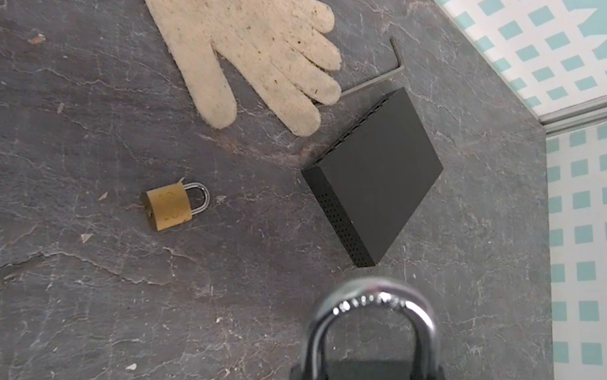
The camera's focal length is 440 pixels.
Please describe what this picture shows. A pale glove, a hex key, a flat black box and a small brass padlock lie on a dark, stone-like surface, with a shiny metal shackle in the foreground and a teal-and-white checked pattern at the right.
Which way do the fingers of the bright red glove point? The glove is off-white rather than bright red, and its fingers point towards the lower right.
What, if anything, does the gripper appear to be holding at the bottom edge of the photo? An object with a shiny metal shackle
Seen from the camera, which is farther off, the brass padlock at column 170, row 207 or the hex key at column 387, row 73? Probably the hex key.
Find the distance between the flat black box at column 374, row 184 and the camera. It's about 40.2 centimeters away.
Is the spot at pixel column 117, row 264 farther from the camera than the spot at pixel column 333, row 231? No.
